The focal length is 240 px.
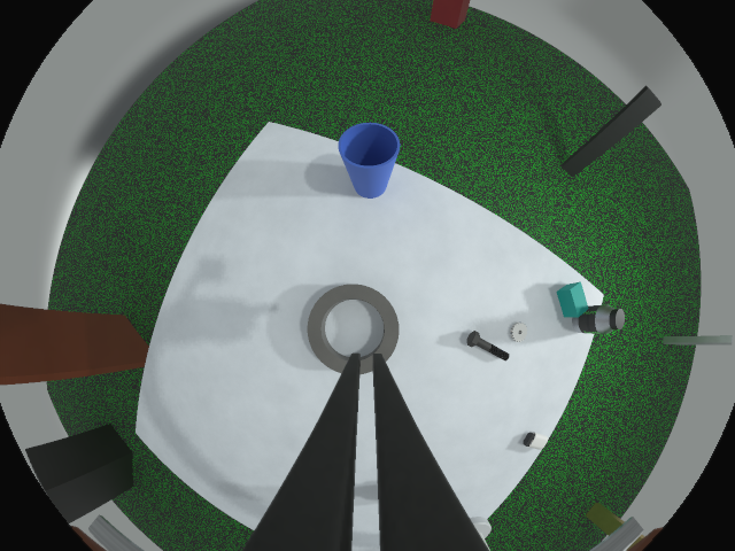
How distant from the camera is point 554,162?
1.278 meters

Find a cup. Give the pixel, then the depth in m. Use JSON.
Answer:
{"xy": [369, 152], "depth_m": 0.295}

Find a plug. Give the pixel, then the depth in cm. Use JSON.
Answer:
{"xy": [535, 441], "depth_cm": 25.3}

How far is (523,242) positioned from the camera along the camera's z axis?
0.316 meters

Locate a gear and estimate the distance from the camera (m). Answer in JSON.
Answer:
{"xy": [520, 330], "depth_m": 0.290}

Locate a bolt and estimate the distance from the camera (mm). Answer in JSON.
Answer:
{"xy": [485, 346], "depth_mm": 282}

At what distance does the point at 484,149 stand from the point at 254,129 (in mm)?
1572

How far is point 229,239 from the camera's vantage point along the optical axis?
329 millimetres

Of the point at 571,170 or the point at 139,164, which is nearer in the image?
the point at 571,170

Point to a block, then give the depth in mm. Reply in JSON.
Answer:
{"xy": [572, 300], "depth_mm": 269}

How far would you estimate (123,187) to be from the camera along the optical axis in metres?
1.382

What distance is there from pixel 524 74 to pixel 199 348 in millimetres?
3032

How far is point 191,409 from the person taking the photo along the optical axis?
290 millimetres

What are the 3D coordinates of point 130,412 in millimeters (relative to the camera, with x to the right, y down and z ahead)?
(-1988, 1150, 1076)

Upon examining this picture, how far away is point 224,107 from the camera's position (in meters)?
1.431

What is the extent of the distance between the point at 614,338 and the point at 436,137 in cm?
194.9

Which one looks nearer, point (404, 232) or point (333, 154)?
point (404, 232)

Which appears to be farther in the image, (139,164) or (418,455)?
(139,164)

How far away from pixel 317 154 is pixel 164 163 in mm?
2072

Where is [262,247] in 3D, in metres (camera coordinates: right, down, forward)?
(-0.152, -0.041, 0.325)

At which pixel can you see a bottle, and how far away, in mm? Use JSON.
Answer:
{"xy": [600, 320], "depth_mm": 231}

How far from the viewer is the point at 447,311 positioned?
12.01 inches

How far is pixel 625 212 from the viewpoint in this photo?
1.212m
